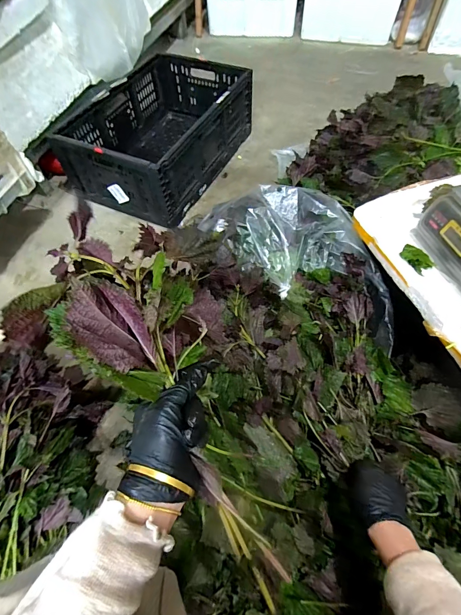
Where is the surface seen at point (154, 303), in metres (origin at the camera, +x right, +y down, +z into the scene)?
(-0.062, -0.003, 0.266)

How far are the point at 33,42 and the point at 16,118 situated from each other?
10.02 inches

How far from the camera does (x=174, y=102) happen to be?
1328mm

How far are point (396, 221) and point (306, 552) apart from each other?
0.613 m

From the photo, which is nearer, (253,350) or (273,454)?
(273,454)

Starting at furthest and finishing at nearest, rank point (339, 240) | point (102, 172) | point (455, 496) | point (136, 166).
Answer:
point (102, 172) → point (136, 166) → point (339, 240) → point (455, 496)

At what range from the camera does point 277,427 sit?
56.1 centimetres

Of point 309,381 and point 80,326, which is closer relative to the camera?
point 80,326

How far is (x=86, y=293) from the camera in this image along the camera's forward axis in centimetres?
28.1

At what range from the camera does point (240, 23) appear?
5.900 ft

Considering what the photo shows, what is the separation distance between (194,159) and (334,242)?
20.49 inches

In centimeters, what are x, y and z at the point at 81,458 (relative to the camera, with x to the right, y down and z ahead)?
(-29.0, 29.4, 62.9)

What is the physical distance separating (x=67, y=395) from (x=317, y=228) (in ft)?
2.064

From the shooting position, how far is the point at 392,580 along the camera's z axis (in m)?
0.346

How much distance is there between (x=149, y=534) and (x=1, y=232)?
106.7 cm

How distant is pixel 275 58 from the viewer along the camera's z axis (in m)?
1.603

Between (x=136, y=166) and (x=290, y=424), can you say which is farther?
(x=136, y=166)

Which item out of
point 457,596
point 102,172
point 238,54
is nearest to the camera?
point 457,596

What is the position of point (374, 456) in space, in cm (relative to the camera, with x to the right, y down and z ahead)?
(24.9, 25.7, 56.0)

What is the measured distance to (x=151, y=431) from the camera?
26.9cm

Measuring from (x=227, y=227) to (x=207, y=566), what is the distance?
64.7cm

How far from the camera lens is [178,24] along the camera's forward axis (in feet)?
5.642

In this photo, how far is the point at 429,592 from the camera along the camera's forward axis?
1.027 ft
